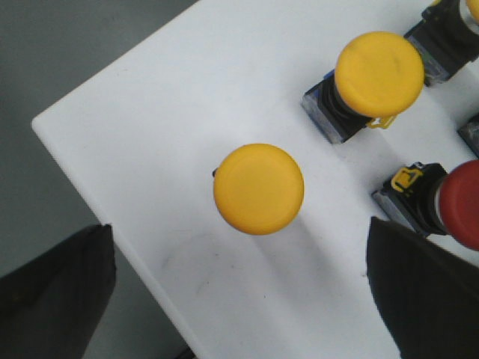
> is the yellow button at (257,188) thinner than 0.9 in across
no
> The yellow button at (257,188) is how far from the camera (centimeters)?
15.0
